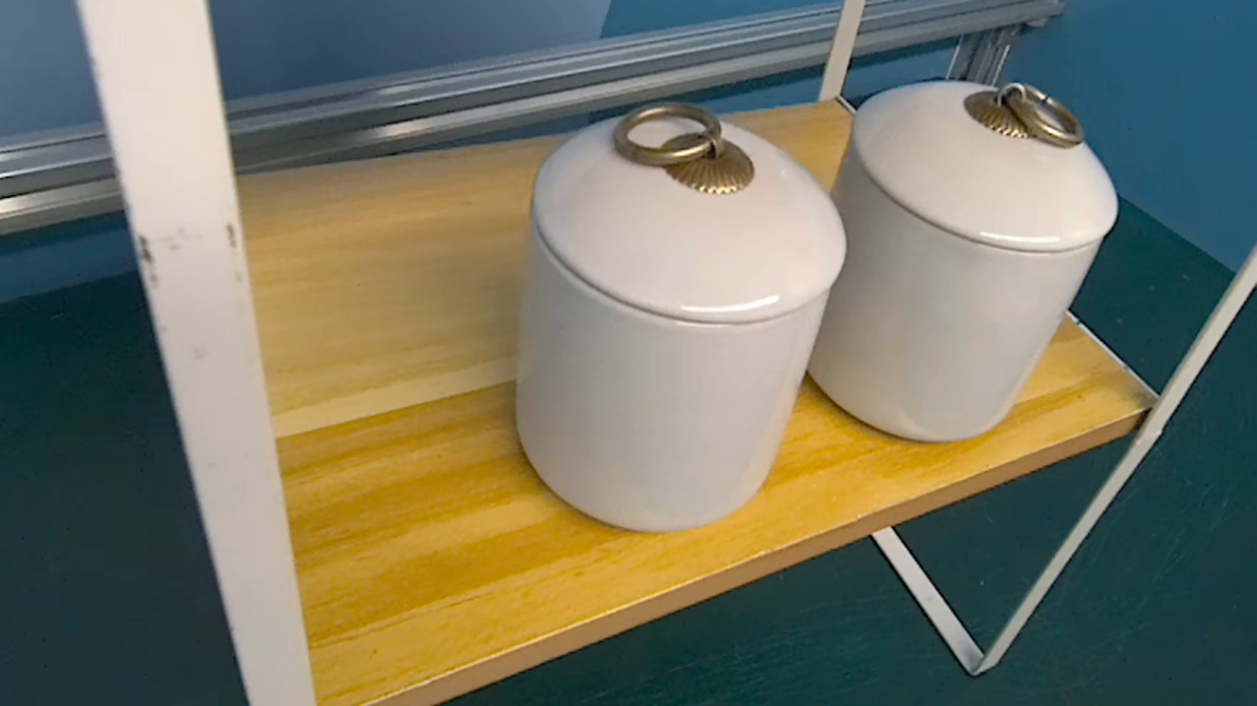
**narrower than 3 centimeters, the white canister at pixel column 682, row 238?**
no

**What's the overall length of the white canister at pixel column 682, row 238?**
Looks like 9.5 centimeters.

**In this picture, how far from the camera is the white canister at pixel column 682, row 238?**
Estimated at 20.2 centimeters.

